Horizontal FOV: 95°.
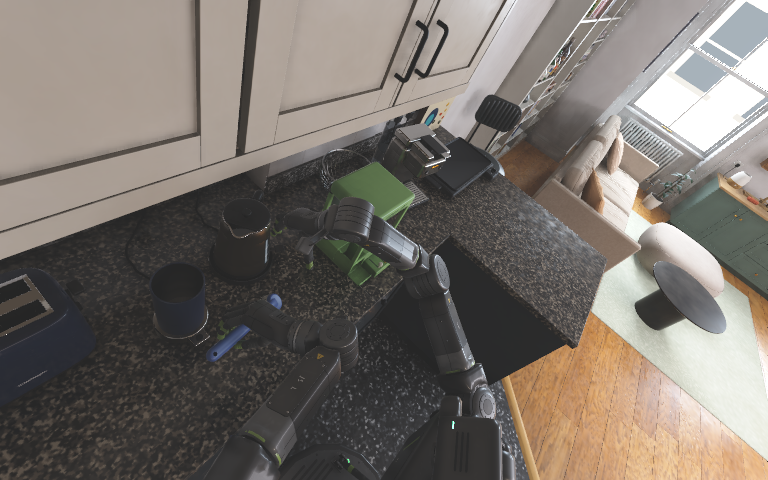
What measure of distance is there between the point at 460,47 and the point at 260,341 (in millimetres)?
955

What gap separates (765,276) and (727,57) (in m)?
8.557

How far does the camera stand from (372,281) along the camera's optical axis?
48.18 inches

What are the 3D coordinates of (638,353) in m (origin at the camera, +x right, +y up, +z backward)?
(2.113, -0.942, -2.928)

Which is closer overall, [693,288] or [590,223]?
[590,223]

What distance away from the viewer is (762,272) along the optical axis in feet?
14.250

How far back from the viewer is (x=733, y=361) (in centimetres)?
335.7

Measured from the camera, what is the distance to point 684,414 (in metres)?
2.690

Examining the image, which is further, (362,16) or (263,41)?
(362,16)

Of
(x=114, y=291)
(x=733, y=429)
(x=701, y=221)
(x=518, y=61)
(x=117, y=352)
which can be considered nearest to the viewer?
(x=117, y=352)

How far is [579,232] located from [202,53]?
304.7cm

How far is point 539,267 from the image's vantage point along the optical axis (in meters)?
1.625

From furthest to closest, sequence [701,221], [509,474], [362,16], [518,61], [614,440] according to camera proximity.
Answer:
[701,221], [518,61], [614,440], [362,16], [509,474]

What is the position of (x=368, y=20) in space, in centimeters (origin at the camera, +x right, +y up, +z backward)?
(-2.9, 40.4, -65.0)

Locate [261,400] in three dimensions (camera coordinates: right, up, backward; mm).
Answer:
(-304, -398, -874)

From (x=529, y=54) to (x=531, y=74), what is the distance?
5.28 inches

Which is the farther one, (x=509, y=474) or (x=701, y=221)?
(x=701, y=221)

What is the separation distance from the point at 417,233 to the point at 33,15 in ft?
4.081

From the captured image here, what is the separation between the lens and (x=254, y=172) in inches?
50.24

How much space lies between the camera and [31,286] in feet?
2.218

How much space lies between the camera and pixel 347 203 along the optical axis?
64.3 cm

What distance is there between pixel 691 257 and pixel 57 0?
15.713ft

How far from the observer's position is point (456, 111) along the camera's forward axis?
236.0cm
